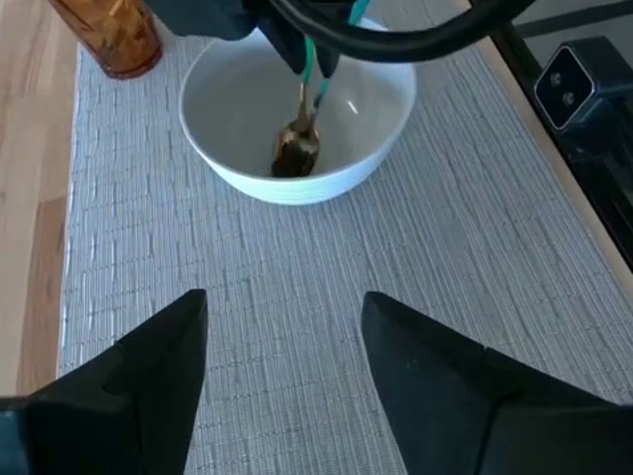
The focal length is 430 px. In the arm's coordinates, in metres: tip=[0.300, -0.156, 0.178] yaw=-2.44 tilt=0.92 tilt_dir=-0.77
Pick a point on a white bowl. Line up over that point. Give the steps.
White bowl: pixel (240, 84)
Spot straight below the gripper: (309, 427)
Offset right in the picture ≈ -0.034 m
Offset up in the picture ≈ 0.230 m
Picture right, in the arm's axes = (cos(yaw), sin(yaw)) = (cos(-2.44), sin(-2.44)) = (-0.764, -0.645)
Picture up, in the arm's axes = (-sin(yaw), cos(yaw)) = (0.645, -0.764)
Move = offset right · picture right + offset up · picture up = -0.034 · (-0.764, -0.645) + 0.230 · (0.645, -0.764) = (0.174, -0.154) m
Target = tip + move = (0.300, -0.156) + (0.174, -0.154) = (0.474, -0.310) m
Distance to move = √(0.174² + (-0.154)²) = 0.232 m
Lined up before moving (within 0.02 m)? 0.232 ≥ 0.02, so no
